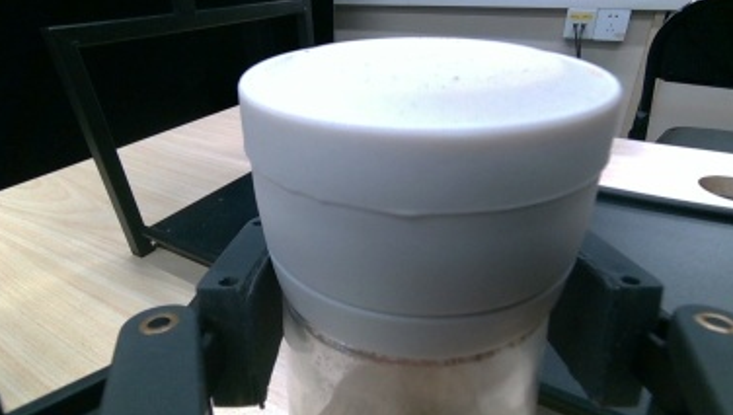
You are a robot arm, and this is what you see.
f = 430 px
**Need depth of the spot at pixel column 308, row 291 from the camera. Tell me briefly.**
The spot at pixel column 308, row 291 appears at a camera distance of 7.1 cm.

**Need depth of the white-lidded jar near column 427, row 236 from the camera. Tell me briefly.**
The white-lidded jar near column 427, row 236 appears at a camera distance of 5.7 cm.

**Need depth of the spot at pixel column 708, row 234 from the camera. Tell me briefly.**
The spot at pixel column 708, row 234 appears at a camera distance of 34.6 cm.

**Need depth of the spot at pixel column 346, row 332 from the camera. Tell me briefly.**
The spot at pixel column 346, row 332 appears at a camera distance of 7.0 cm.

